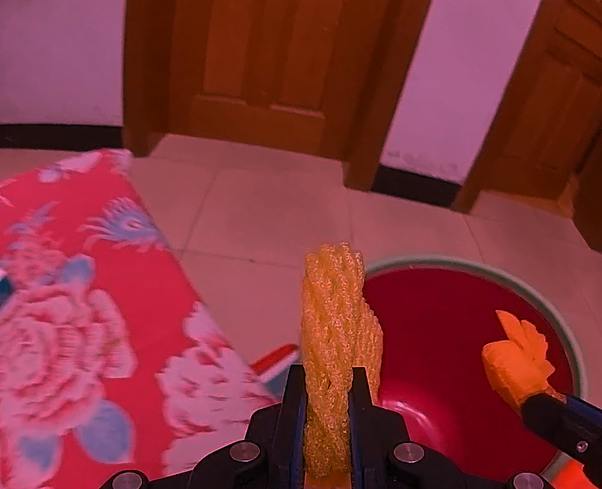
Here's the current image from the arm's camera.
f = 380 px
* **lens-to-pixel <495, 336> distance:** 35.9 centimetres
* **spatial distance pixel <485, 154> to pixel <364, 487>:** 147.5 centimetres
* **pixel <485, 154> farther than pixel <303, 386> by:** 120.7 centimetres
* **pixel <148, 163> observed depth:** 137.6 centimetres
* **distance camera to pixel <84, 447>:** 15.9 centimetres
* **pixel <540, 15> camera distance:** 93.4 centimetres
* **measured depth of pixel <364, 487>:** 6.6 centimetres
